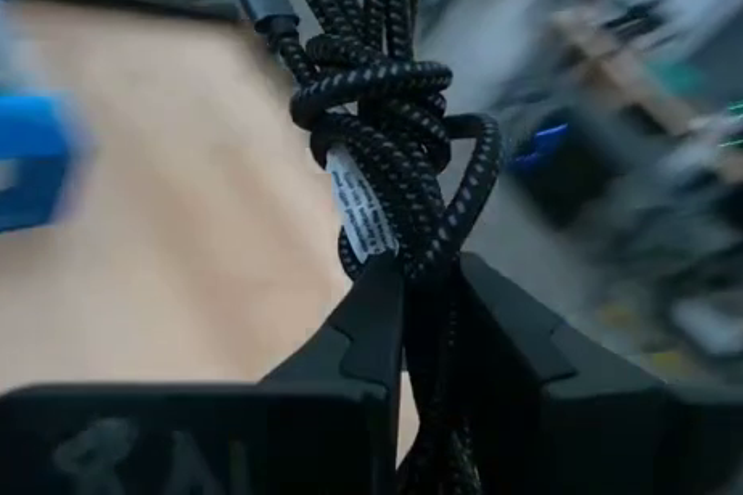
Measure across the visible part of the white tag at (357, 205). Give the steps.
Physical size ≈ 2.7 cm
Edge pixels: (333, 148), (378, 253)
Size in pixels = √((378 − 333)² + (253 − 148)²) = 114 px
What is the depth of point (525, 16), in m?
3.108
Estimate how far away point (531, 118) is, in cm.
311.1
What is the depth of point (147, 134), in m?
0.448
